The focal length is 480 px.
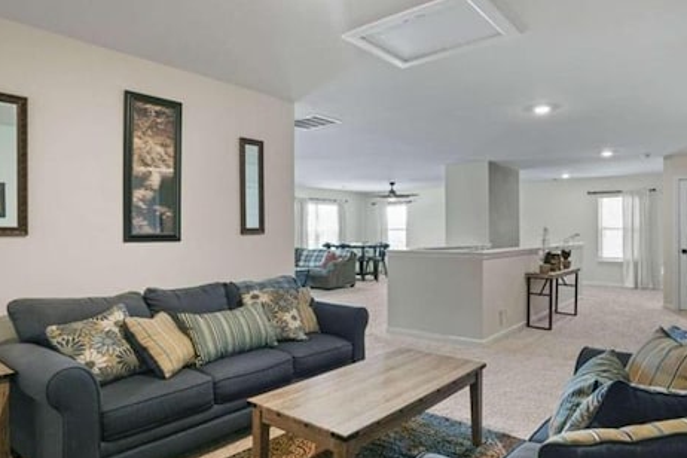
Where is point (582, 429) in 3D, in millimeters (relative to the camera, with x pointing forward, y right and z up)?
(1247, 649, -543)

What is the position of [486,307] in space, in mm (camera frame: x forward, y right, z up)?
(4910, 1514, -820)

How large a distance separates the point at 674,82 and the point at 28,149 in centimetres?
433

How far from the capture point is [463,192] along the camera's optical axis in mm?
7386

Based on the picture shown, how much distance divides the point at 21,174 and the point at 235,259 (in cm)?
152

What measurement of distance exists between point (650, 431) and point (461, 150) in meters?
5.58

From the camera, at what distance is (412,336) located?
5.29 meters

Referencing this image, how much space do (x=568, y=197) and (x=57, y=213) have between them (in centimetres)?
986

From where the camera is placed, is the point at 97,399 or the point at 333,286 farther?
the point at 333,286

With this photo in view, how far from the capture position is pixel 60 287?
9.52 feet

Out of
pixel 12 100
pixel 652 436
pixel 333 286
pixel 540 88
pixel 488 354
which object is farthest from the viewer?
pixel 333 286

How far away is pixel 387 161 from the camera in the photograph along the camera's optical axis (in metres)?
7.34

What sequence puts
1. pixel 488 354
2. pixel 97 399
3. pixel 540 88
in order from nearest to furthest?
1. pixel 97 399
2. pixel 540 88
3. pixel 488 354

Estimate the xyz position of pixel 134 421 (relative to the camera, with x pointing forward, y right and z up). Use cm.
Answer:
(226, -95, -88)

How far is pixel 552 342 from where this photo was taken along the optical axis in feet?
16.0

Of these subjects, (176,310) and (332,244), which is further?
(332,244)

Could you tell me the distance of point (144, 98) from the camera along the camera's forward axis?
3.29m

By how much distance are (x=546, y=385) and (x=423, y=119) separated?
2651 mm

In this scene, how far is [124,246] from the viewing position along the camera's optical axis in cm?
320

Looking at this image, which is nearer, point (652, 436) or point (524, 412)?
point (652, 436)

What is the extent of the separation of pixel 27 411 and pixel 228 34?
7.26 feet

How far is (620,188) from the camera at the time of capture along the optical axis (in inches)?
373

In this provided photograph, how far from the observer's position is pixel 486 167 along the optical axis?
7121 mm
